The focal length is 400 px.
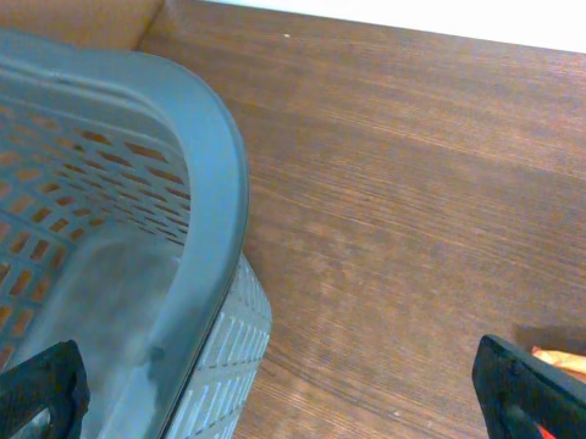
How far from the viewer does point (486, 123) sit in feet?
1.386

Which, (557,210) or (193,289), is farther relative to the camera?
(557,210)

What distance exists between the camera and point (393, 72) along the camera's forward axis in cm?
46.7

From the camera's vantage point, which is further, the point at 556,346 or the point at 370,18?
the point at 370,18

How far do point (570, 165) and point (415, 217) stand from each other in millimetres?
157

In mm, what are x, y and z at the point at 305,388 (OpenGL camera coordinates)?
(12, -156, -364)

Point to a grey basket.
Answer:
[134, 183]

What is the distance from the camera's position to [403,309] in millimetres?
373

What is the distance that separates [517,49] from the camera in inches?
17.57

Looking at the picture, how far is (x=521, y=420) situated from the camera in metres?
0.077

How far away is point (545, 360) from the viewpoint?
0.330m

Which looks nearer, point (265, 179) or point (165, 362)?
point (165, 362)

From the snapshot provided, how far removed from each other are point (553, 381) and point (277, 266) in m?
0.345

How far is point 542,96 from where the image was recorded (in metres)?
0.421

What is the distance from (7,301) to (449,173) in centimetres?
44.2

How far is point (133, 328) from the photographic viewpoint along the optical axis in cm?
37.8

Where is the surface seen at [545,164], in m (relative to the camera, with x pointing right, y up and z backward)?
(0.250, 0.055, -0.396)

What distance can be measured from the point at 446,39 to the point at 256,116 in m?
0.241
